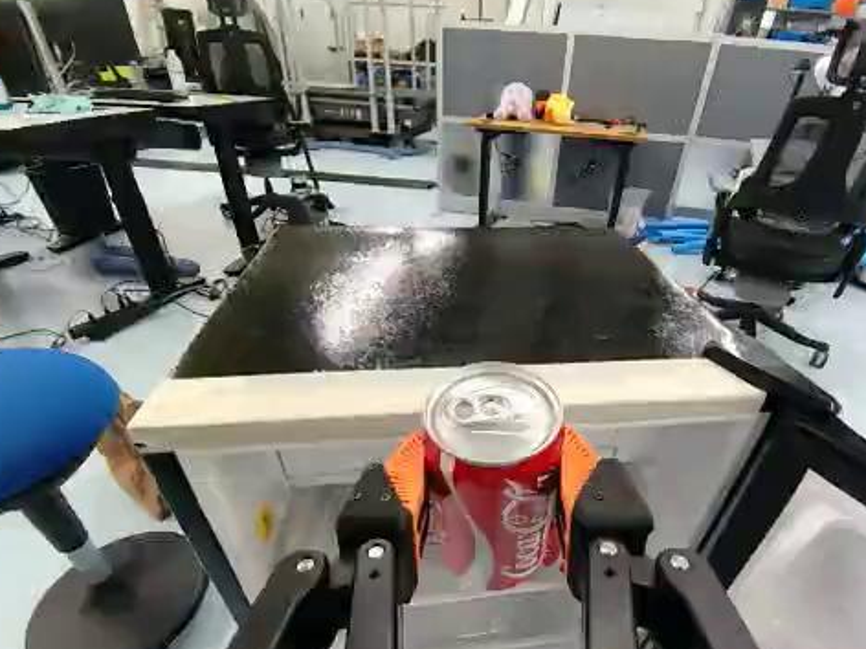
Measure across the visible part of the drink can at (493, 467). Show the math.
Real span ≈ 10.8 cm
Edges: (493, 363), (493, 589)
Span in the image = 589 − 363 = 226 px
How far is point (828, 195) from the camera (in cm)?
151.2
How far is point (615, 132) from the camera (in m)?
2.436
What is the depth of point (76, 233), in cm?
263.5
